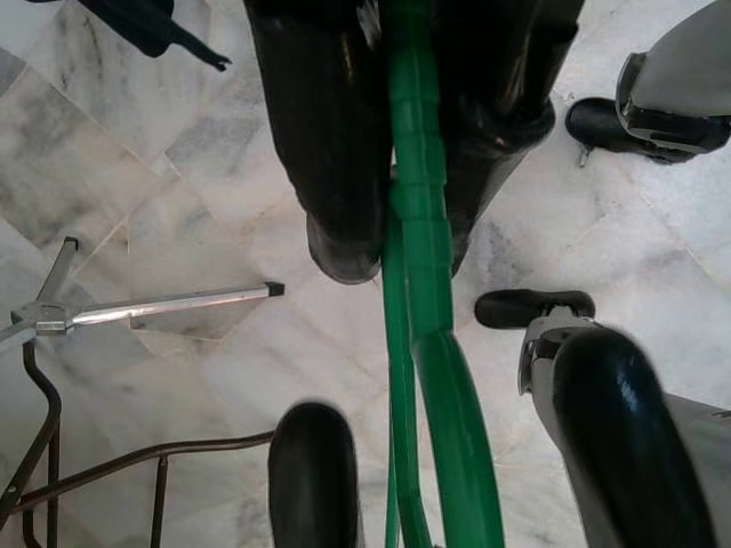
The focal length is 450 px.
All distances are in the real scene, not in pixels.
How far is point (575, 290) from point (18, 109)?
1.093 m

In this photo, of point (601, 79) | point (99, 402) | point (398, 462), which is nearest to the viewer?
point (398, 462)

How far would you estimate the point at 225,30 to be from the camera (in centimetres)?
76.6

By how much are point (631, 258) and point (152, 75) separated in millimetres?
876

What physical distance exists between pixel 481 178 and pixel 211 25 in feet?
2.855

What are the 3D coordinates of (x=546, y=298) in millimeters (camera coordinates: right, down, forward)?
(279, 21, 709)

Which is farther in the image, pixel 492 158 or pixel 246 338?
pixel 246 338

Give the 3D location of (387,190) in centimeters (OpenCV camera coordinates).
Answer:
(0.3, -1.4, 6.8)

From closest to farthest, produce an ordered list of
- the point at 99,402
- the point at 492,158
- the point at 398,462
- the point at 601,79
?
the point at 492,158
the point at 398,462
the point at 601,79
the point at 99,402

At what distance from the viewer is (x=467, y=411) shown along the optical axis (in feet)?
0.202

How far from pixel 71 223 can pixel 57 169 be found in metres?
0.108

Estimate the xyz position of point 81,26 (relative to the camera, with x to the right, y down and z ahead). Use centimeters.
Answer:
(-52.5, -47.5, 82.2)

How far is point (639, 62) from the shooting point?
372 millimetres

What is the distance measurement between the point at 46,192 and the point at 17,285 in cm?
22.7

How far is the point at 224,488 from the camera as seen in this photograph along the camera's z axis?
38.64 inches

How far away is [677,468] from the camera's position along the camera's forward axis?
0.067 metres

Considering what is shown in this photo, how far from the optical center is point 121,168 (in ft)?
2.840

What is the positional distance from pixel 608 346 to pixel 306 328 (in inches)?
31.63

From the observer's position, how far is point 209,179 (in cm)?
83.1

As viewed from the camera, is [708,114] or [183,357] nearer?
[708,114]

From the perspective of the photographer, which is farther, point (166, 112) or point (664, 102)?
point (166, 112)

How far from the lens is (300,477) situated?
0.076 m

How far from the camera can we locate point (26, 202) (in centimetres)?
92.8
